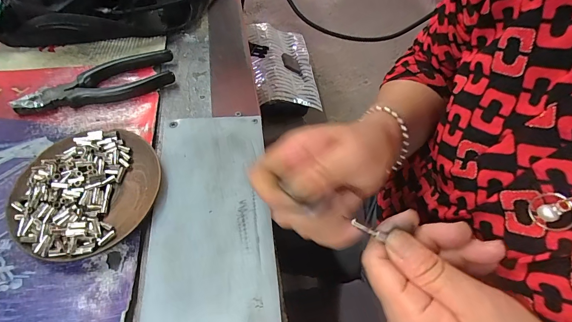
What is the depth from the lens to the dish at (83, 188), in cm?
26.6
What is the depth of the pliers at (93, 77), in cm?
34.6
